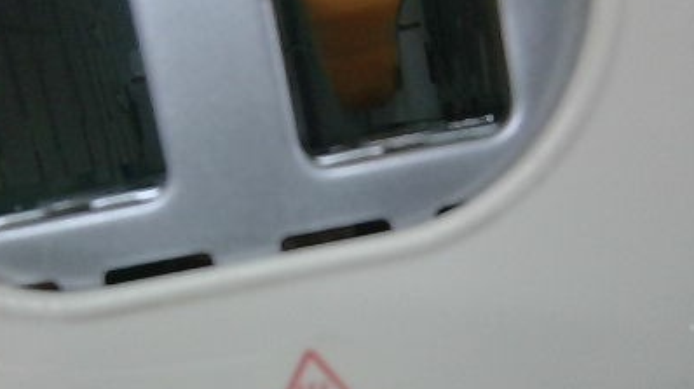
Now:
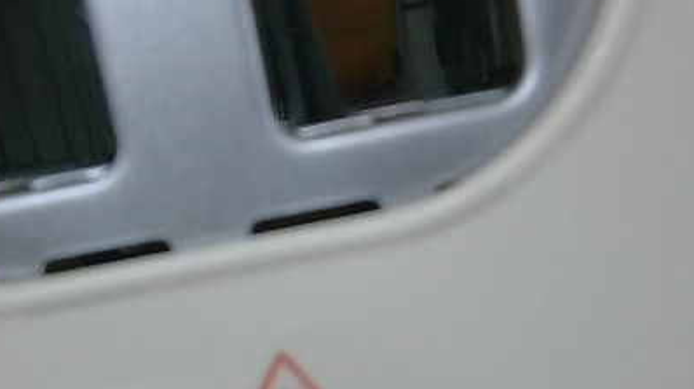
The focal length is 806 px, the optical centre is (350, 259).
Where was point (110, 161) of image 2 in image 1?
[161, 185]
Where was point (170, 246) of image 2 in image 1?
[212, 260]
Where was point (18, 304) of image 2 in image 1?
[84, 309]
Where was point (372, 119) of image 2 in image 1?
[382, 149]
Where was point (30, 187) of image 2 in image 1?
[90, 207]
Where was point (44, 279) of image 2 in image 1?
[108, 289]
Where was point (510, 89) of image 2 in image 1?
[499, 126]
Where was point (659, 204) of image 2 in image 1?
[625, 224]
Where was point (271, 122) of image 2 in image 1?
[298, 153]
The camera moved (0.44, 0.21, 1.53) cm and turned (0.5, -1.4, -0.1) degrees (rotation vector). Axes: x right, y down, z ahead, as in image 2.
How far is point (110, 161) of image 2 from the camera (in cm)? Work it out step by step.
In image 1: (161, 185)
Lens distortion: small
Corrected for the turn = (161, 185) rotated by (-0.5, 1.4, 0.1) degrees = (182, 192)
Parallax in x = 182 - 110 = 72 px
Pixels from centre = 182 - 350 = -168 px
Depth = (focal length * move right - pixels from centre * move ahead) / parallax = (806 * 0.44 - (-168) * 1.53) / 72 = (354.64 - (-257.04)) / 72 = 611.68 / 72 = 8.5 cm
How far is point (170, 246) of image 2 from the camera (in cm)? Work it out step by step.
In image 1: (212, 260)
Lens distortion: small
Corrected for the turn = (212, 260) rotated by (-0.5, 1.4, 0.1) degrees = (232, 267)
Parallax in x = 232 - 170 = 62 px
Pixels from centre = 232 - 350 = -118 px
Depth = (focal length * move right - pixels from centre * move ahead) / parallax = (806 * 0.44 - (-118) * 1.53) / 62 = (354.64 - (-180.54)) / 62 = 535.18 / 62 = 8.6 cm
